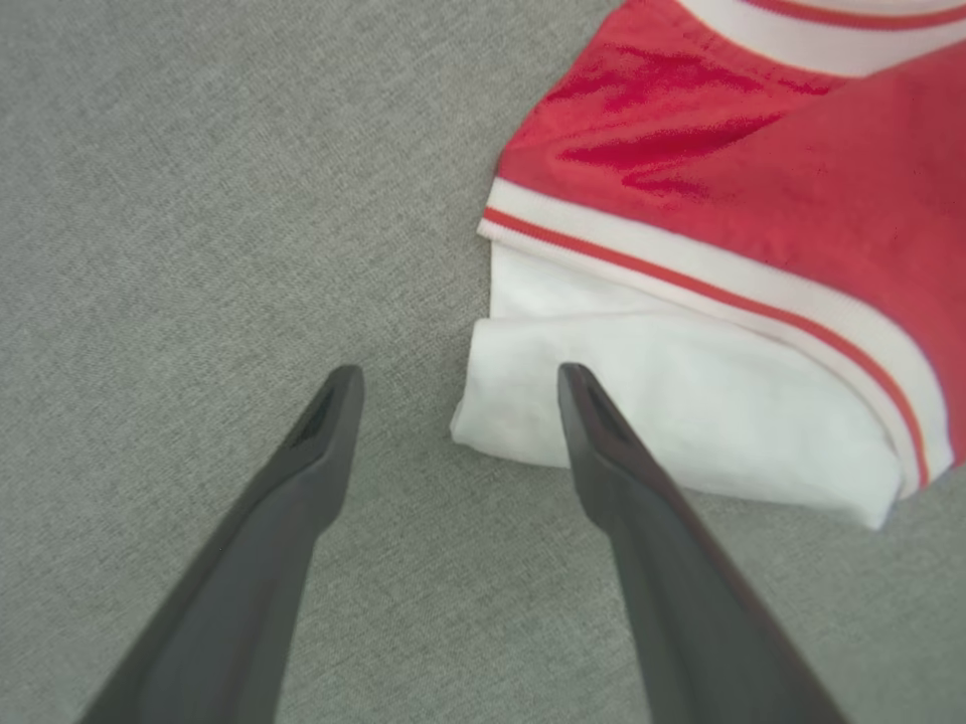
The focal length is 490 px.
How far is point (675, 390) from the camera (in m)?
0.124
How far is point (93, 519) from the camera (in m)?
0.159
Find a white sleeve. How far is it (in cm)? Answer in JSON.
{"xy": [702, 442], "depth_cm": 12.0}
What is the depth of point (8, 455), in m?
0.161
